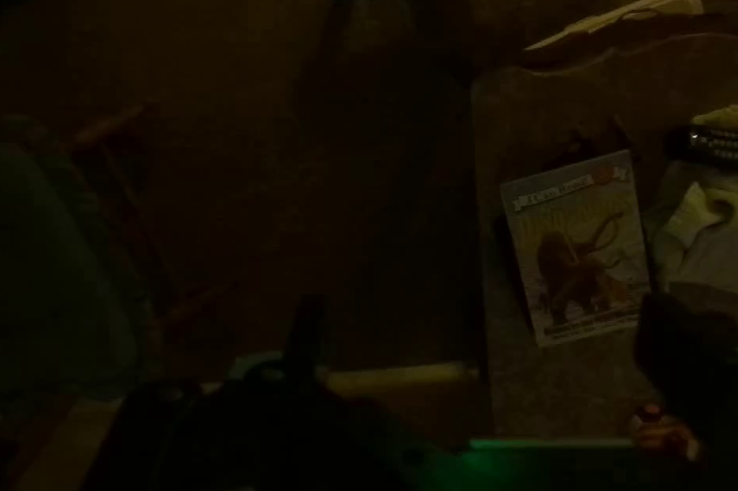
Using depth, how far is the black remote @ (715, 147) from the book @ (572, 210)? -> 17.2 cm or so.
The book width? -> The book: about 15.2 cm.
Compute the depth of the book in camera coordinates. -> Maybe 69.4 cm.
